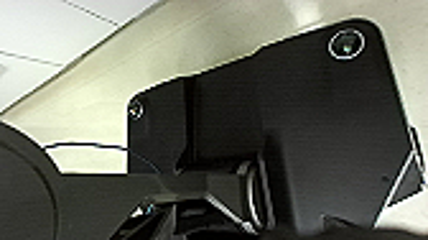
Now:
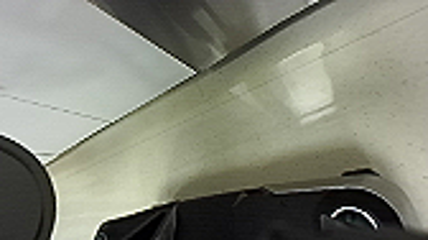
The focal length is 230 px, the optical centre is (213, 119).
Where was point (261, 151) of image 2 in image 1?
[267, 41]
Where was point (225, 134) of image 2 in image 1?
[234, 28]
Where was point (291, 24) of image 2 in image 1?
out of view
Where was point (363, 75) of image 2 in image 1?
out of view
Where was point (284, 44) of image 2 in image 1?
out of view
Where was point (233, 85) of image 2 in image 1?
out of view
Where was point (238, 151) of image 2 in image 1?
[246, 43]
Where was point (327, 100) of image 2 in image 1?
out of view
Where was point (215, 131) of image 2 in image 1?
[224, 26]
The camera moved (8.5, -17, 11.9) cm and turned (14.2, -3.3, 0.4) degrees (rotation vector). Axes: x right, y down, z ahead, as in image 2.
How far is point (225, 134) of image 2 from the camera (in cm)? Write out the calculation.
Same point in image 1: (234, 28)
Lens distortion: small
Corrected for the turn = (234, 28) rotated by (-14.2, 3.3, -0.4) degrees = (245, 89)
Shift in y = 89 - 134 = -45 px
Pixels from centre = 89 - 119 = -30 px
Depth = (focal length × move down - pixels from centre × move ahead) / shift = (230 × (-17) - (-30) × 11.9) / (-45) = (-3910 - (-357)) / (-45) = -3553 / (-45) = 79.0 cm
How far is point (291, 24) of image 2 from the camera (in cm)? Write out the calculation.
Same point in image 1: out of view, so can't triangulate
Depth by eye ≈ 73.6 cm
